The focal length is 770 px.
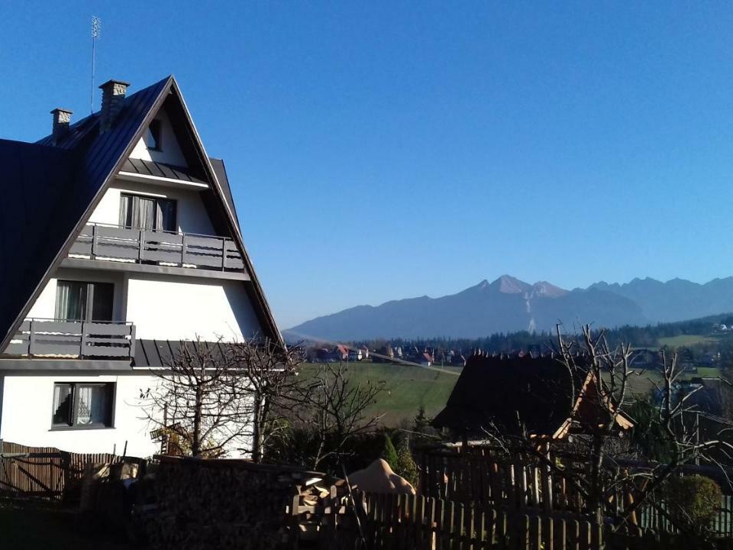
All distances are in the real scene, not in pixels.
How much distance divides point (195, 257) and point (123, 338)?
3185 mm

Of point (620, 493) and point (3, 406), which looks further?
point (3, 406)

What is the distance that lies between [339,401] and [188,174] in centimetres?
971

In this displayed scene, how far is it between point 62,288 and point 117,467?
7885mm

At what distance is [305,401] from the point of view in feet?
52.6

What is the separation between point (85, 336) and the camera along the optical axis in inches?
807

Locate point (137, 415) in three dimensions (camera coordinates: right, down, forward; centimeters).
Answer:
(-653, 401, 2172)

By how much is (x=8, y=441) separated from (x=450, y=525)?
1415cm

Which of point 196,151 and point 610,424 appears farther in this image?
point 196,151

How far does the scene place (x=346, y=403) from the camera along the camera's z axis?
1756cm

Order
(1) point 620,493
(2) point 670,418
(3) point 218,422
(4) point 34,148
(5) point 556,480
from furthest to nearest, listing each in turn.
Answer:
(4) point 34,148, (3) point 218,422, (5) point 556,480, (1) point 620,493, (2) point 670,418

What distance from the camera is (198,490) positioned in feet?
43.5

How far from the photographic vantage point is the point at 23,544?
506 inches

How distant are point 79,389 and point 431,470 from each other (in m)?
11.5

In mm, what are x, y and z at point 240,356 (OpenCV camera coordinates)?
(-2840, 1826, 17230)

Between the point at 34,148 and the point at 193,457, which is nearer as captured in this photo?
the point at 193,457

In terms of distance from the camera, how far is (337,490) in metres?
11.3

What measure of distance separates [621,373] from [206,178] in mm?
15970

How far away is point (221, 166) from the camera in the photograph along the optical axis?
1030 inches

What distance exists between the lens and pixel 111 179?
2056 cm

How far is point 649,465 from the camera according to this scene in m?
13.8

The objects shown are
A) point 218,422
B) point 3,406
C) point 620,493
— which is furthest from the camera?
point 3,406

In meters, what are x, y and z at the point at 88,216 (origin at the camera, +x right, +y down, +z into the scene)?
(-7.36, -1.55, 20.16)
